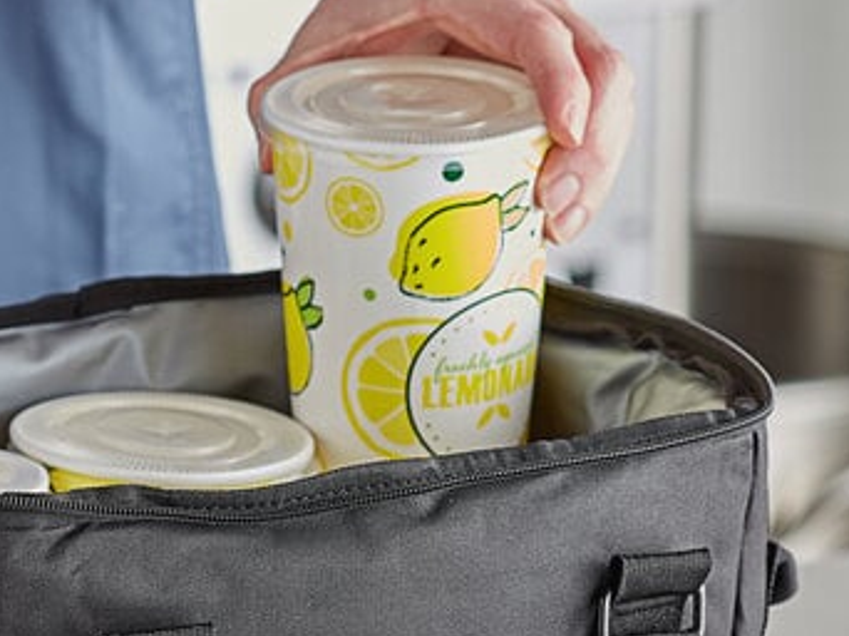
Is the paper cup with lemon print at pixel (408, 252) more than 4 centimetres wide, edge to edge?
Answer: Yes
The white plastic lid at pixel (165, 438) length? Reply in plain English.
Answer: Looks like 10 centimetres.
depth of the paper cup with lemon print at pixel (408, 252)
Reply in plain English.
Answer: Roughly 141 centimetres.
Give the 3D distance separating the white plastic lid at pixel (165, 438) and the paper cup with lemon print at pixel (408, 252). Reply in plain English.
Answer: About 11 centimetres apart.
